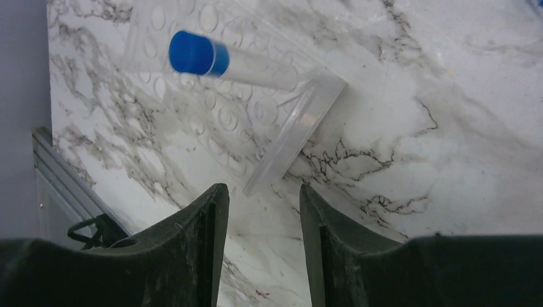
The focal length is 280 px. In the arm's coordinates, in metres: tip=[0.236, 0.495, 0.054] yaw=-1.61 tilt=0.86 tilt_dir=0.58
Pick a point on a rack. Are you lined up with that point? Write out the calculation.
Rack: at (211, 102)
Spot straight below the gripper: (296, 175)
Gap right in the image ≈ -0.069 m
Gap up in the image ≈ 0.045 m
Image right, in the arm's axes = (cos(yaw), sin(yaw)) = (cos(-1.61), sin(-1.61)) = (-0.039, -0.999)
Image up, in the arm's axes = (-sin(yaw), cos(yaw)) = (0.999, -0.039)
Move = gap right × image right + gap up × image up = -0.069 × (-0.039, -0.999) + 0.045 × (0.999, -0.039) = (0.048, 0.067) m
Goal = tip + move = (0.236, 0.495) + (0.048, 0.067) = (0.284, 0.562) m
Length of the move = √(0.048² + 0.067²) = 0.082 m
Lined up (within 0.02 m)? 0.082 ≥ 0.02, so no
